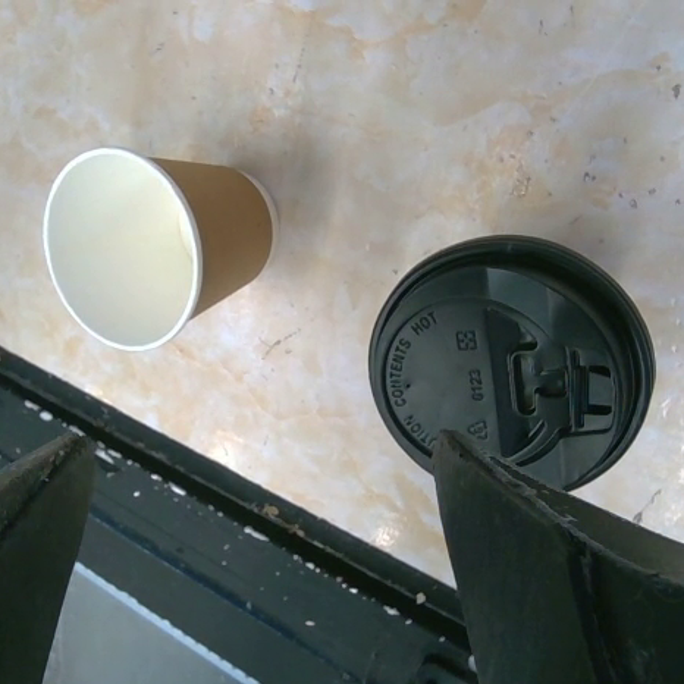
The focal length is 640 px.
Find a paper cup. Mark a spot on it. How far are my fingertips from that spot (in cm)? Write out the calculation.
Where the fingertips would meet: pixel (262, 444), depth ≈ 14.9 cm
Paper cup: pixel (160, 228), depth ≈ 32.1 cm
Ahead = object depth - fingertip depth = 32.1 - 14.9 = 17.2 cm
Right of the fingertips ≈ -5.6 cm
Down from the fingertips ≈ -8.6 cm
Distance = √(ahead² + right² + down²) = √(17.2² + (-5.6)² + (-8.6)²) = 20.0 cm
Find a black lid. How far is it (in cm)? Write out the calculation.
Position in the image: (510, 344)
Edges: (371, 339), (652, 376)
Apparent size = √((652 - 371)² + (376 - 339)²) = 283 px
True size ≈ 8.7 cm
Distance = focal length × true size / apparent size = 640 × 8.7 / 283 = 19.7 cm
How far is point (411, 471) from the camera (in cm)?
33.9
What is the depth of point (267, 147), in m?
0.325
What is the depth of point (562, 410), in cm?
19.2
